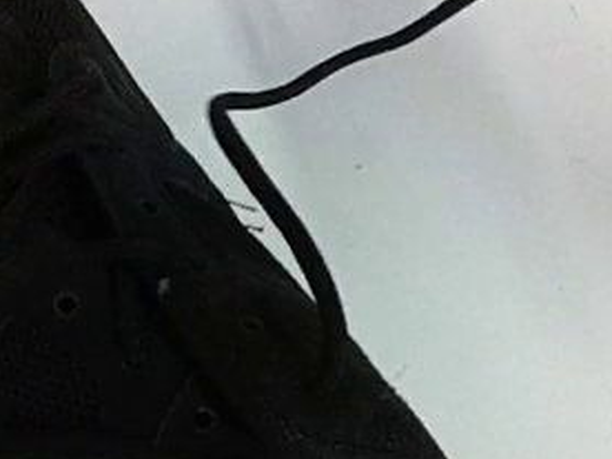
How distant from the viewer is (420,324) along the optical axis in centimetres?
26.7

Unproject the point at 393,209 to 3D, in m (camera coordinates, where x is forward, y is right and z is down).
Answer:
(0.275, 0.032, -0.007)

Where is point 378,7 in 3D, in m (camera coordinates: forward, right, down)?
(0.300, 0.029, -0.091)

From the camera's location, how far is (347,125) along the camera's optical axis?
0.274 m

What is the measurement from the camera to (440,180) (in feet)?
0.958

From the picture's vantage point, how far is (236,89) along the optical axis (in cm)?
25.3

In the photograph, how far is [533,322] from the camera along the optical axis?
300mm

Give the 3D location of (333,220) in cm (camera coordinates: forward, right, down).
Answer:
(25.9, 1.0, -0.3)

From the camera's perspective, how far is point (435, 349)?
0.880ft

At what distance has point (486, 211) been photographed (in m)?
0.302

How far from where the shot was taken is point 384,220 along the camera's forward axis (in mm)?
272

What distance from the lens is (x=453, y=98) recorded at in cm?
30.9

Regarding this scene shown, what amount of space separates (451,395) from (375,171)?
86 millimetres

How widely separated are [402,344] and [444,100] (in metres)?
0.106

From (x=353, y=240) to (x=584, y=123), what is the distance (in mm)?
165
